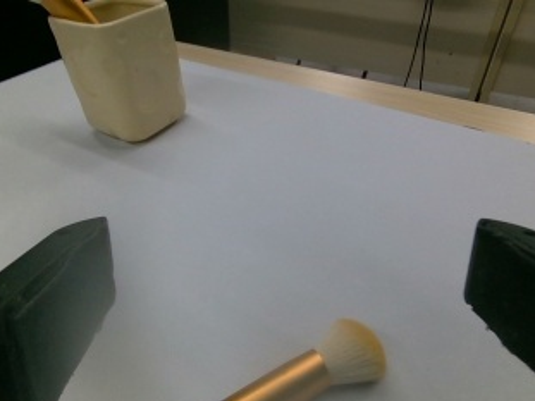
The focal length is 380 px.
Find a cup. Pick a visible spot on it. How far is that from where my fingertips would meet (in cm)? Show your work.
Where the fingertips would meet: pixel (283, 227), depth ≈ 11.2 cm
Cup: pixel (121, 69), depth ≈ 30.4 cm
Forward = object depth - fingertip depth = 30.4 - 11.2 = 19.2 cm
Right of the fingertips ≈ -11.7 cm
Down from the fingertips ≈ -11.8 cm
Straight-line distance = √(forward² + right² + down²) = √(19.2² + (-11.7)² + (-11.8)²) = 25.4 cm
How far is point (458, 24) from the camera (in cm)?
121.7
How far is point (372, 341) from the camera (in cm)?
16.9
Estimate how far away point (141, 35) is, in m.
0.305
